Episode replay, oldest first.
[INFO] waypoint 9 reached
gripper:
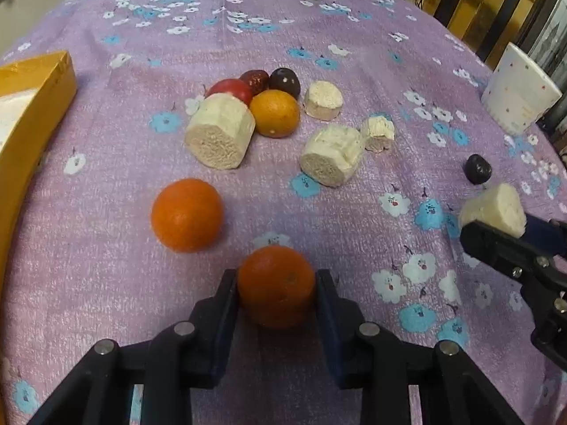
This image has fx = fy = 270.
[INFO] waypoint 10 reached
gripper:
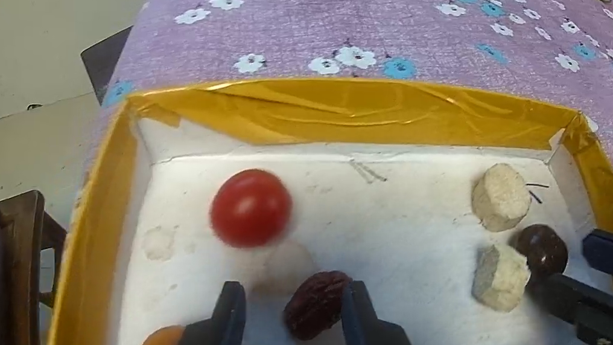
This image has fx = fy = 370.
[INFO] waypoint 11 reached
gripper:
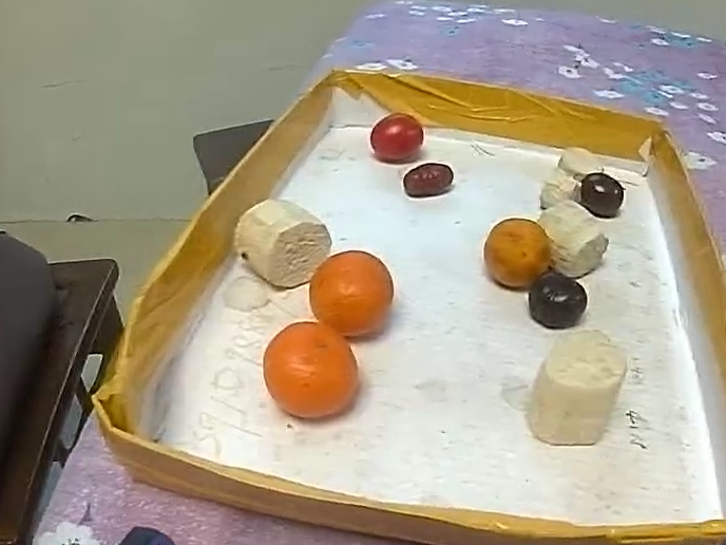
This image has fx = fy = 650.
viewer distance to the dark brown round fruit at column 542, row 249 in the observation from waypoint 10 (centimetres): 13.0
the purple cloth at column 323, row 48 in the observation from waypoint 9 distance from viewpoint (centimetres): 25.2
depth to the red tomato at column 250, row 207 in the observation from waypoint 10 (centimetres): 13.4
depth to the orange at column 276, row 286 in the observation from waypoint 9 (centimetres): 9.8
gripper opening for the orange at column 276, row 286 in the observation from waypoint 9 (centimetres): 3.0
